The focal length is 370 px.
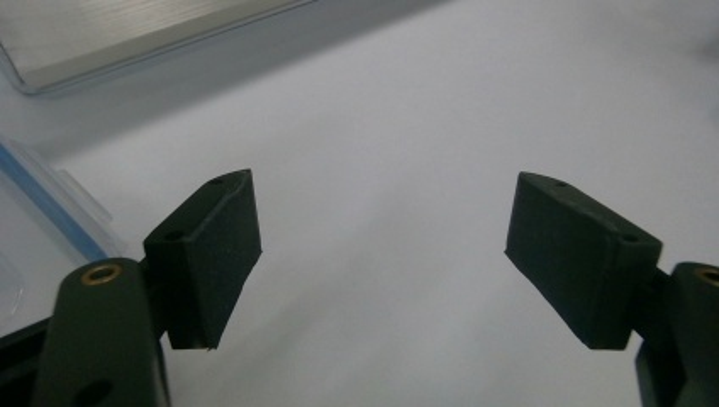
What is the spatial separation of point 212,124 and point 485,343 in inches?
6.50

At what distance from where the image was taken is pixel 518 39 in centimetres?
26.2

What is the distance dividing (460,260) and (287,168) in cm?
9.3

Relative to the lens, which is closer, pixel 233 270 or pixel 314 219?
pixel 233 270

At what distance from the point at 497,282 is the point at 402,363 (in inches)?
2.27

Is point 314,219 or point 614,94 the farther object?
point 614,94

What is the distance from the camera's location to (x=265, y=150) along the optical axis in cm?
18.5

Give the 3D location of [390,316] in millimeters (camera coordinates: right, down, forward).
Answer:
(13, 46, 151)

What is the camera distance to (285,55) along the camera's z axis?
0.729 ft

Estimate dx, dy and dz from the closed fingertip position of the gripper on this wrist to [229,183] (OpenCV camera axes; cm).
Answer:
(-3.8, 0.0, -1.3)

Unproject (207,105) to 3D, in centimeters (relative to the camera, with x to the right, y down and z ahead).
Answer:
(-8.0, -5.2, 19.4)

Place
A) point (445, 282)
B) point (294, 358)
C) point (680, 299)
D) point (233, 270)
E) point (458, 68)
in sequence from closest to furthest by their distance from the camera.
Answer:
point (680, 299), point (233, 270), point (294, 358), point (445, 282), point (458, 68)

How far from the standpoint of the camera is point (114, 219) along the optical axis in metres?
0.15

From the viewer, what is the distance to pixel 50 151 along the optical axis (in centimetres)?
16.6

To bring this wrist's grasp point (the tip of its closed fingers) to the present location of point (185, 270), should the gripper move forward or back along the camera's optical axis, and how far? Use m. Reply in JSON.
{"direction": "back", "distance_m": 0.036}

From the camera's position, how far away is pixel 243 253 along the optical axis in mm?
94

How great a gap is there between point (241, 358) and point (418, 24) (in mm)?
235

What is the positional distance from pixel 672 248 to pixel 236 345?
218mm

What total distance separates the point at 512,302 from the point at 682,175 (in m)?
0.15

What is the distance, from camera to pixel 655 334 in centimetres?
6.8

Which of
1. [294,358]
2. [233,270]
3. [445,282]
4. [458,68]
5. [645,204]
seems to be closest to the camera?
[233,270]

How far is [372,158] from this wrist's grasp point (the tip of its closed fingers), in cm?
8.6

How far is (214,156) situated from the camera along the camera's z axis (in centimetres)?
17.9

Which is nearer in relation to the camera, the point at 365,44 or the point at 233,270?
the point at 233,270

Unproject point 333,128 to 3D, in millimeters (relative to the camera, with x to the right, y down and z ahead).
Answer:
(-14, -41, 199)

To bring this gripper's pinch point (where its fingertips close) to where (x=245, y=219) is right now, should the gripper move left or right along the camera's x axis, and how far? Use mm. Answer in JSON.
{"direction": "left", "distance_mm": 35}

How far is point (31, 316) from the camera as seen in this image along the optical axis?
13.2 cm
